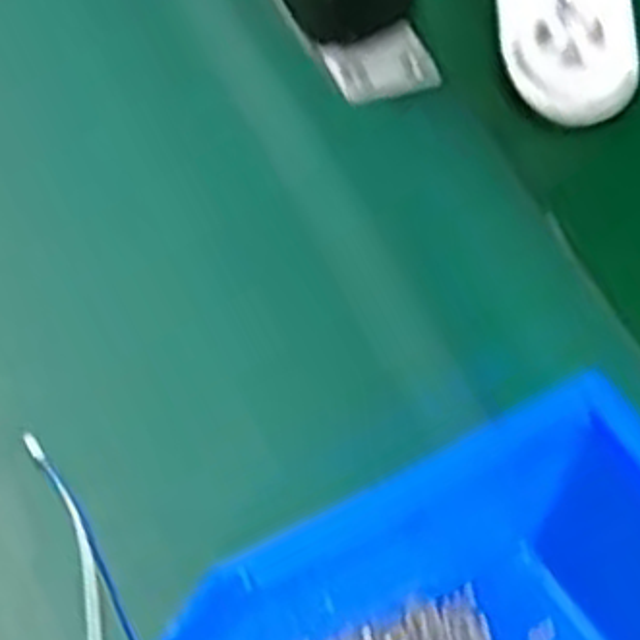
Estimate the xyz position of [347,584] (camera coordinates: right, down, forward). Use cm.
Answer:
(0.7, 6.6, 32.3)

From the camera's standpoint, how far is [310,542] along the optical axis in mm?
307

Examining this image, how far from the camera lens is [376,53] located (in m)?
0.517

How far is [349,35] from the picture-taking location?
51.5 centimetres

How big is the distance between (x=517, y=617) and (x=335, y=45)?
245 millimetres

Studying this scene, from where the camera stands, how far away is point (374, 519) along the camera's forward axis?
31.3 cm

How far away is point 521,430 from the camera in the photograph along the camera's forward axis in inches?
13.15

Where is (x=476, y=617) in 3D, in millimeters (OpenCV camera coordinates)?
(45, 85, 369)

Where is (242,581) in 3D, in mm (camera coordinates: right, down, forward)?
(-18, 61, 299)

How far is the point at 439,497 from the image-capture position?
32.1cm

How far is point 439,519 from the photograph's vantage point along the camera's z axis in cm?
32.4

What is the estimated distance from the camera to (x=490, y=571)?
37.8 centimetres

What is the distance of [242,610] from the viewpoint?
1.001 feet
